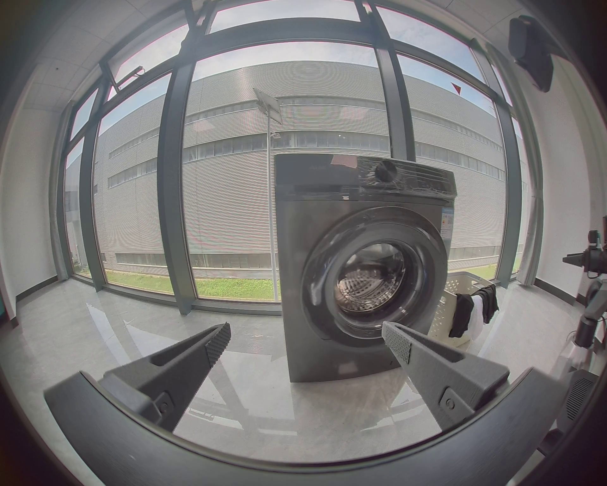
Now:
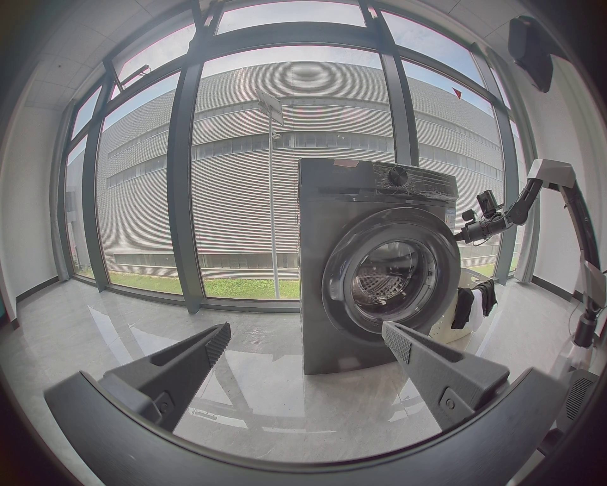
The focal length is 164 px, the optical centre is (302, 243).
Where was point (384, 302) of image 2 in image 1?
[371, 306]
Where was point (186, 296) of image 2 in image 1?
[178, 297]
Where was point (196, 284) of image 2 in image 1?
[187, 285]
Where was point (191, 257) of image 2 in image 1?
[182, 258]
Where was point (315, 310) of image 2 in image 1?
[297, 315]
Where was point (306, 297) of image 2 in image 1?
[286, 301]
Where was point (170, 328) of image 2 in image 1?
[161, 329]
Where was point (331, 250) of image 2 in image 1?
[311, 253]
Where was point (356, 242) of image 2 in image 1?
[339, 243]
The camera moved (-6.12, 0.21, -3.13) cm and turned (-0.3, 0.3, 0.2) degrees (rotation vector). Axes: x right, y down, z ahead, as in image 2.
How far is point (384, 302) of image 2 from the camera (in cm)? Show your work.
Same point in image 1: (371, 306)
Lens distortion: too large to triangulate
Estimated depth ≈ 57.2 cm
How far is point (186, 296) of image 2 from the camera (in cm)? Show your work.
Same point in image 1: (178, 297)
Lens distortion: too large to triangulate
Estimated depth ≈ 97.6 cm
